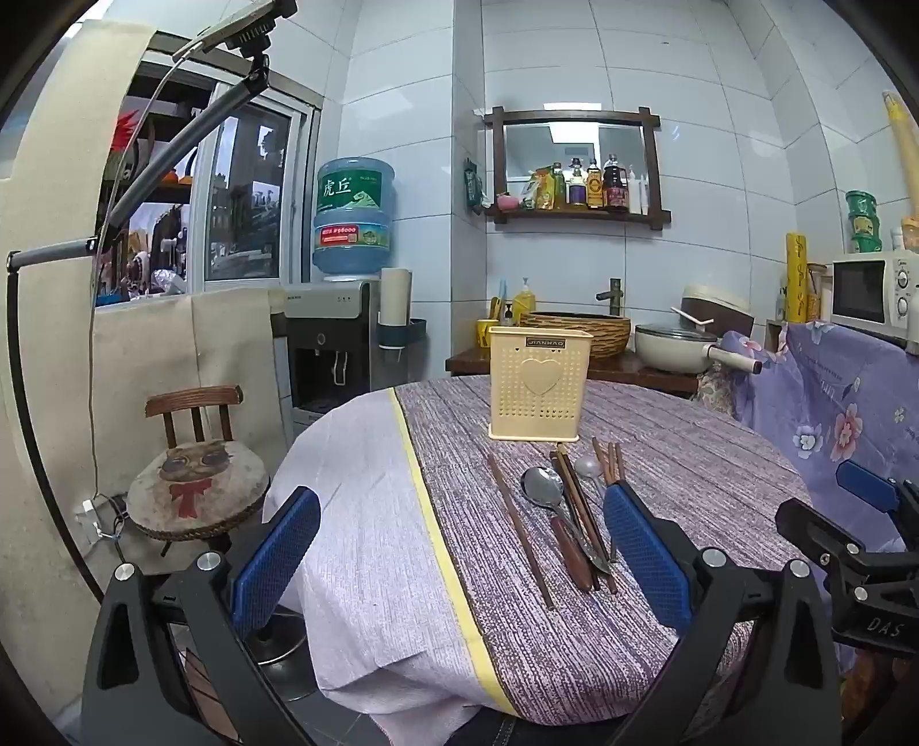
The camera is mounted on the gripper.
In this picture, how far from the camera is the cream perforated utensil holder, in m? Roughly 0.462 meters.
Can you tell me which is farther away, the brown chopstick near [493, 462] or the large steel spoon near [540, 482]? The brown chopstick.
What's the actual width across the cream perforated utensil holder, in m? Roughly 0.130 meters.
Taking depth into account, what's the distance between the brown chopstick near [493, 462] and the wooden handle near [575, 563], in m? Roughly 0.198 meters.
